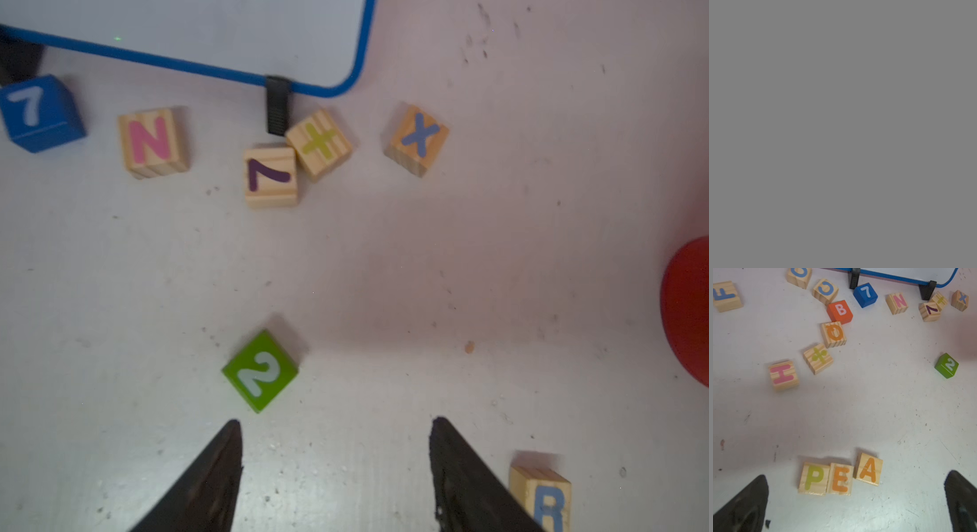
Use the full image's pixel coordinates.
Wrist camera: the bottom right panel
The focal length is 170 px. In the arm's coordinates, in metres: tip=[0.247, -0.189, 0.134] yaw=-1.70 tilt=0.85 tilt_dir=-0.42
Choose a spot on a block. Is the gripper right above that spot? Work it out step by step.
Block: at (868, 469)
Going straight down, the gripper lands at: (819, 468)
Error right in the picture ≈ 0.059 m
Error up in the picture ≈ -0.002 m
Picture right, in the arm's axes = (cos(yaw), sin(yaw)) = (cos(-1.70), sin(-1.70)) = (-0.129, -0.992)
Picture up, in the arm's axes = (-sin(yaw), cos(yaw)) = (0.992, -0.129)
Move = error right × picture right + error up × picture up = 0.059 × (-0.129, -0.992) + (-0.002) × (0.992, -0.129) = (-0.010, -0.058) m
Target = tip + move = (0.247, -0.189) + (-0.010, -0.058) = (0.237, -0.247) m
Distance to move = √((-0.010)² + (-0.058)²) = 0.059 m
Lined up (within 0.02 m)? 0.059 ≥ 0.02, so no
